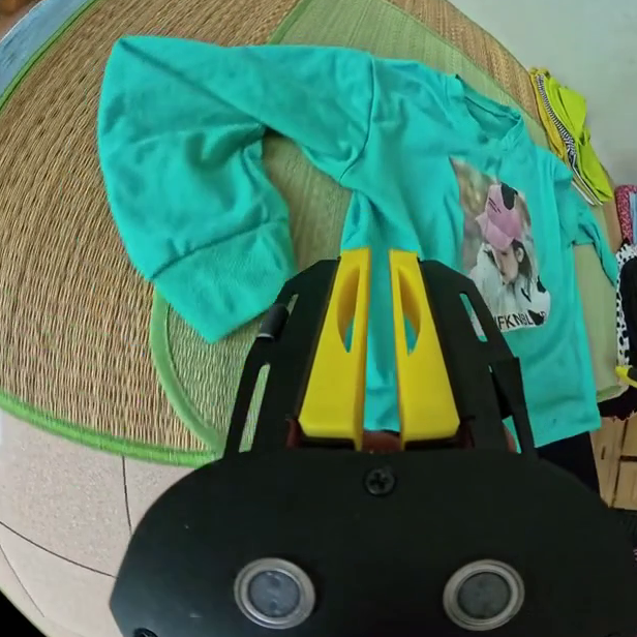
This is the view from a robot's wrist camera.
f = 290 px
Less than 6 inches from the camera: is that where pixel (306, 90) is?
no

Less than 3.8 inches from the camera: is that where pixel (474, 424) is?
yes

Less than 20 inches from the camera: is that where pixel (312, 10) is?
yes

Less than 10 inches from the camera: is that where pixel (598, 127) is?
no

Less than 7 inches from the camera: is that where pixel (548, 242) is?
no

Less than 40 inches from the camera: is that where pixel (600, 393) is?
yes

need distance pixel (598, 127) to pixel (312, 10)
They're about 43.0 inches apart.

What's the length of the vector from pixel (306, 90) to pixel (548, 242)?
About 18.5 inches apart.

